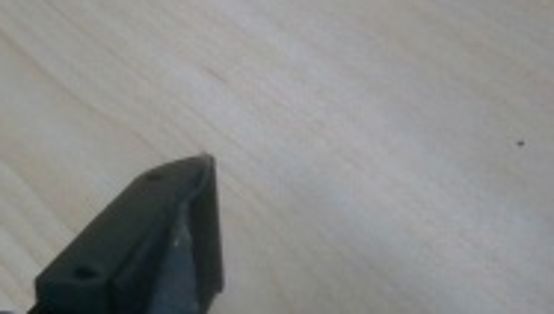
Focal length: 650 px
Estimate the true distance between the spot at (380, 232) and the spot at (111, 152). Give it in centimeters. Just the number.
6.1

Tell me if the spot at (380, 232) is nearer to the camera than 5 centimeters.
nope

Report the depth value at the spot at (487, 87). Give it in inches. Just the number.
5.2

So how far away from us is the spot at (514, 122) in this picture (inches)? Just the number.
5.0

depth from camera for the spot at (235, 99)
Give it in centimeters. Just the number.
14.4

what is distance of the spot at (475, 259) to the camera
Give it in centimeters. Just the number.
11.9

